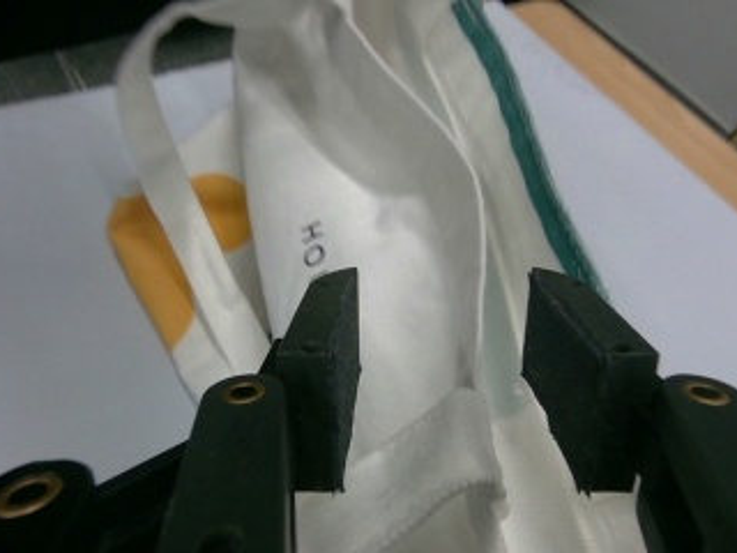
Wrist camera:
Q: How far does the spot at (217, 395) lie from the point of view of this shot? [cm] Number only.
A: 6.9
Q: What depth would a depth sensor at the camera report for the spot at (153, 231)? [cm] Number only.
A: 30.9
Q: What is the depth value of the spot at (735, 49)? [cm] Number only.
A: 116.4
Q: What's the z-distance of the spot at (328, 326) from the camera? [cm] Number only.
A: 8.0
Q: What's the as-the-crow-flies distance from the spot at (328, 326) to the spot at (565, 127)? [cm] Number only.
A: 38.8
